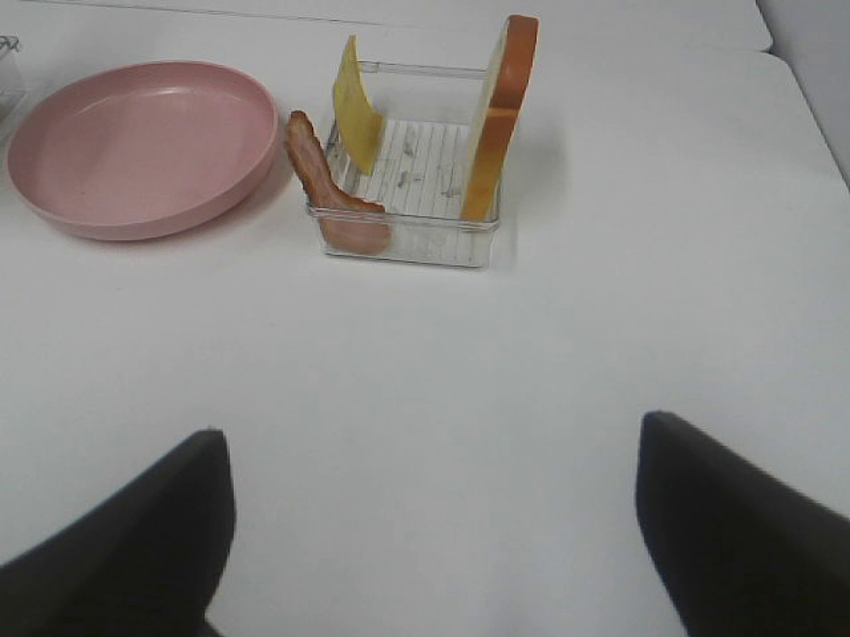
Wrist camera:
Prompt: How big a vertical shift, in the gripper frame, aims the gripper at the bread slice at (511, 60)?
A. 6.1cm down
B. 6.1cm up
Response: B

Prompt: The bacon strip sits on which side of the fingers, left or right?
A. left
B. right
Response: A

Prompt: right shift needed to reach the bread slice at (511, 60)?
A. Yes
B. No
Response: A

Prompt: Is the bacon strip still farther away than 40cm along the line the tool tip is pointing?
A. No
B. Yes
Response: A

